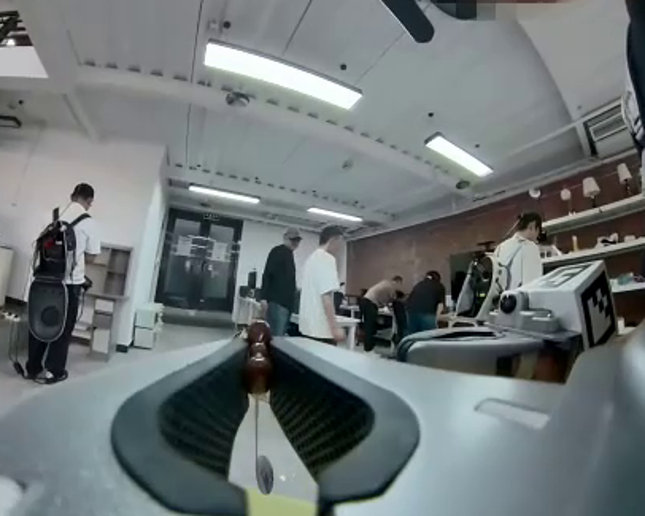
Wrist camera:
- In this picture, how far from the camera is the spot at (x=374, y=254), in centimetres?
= 591
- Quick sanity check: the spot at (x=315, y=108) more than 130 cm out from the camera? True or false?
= true
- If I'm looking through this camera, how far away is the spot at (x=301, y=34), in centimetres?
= 139
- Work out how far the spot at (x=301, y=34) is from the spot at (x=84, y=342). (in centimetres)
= 397
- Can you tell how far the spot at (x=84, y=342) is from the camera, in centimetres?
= 196
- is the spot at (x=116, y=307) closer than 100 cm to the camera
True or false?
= false
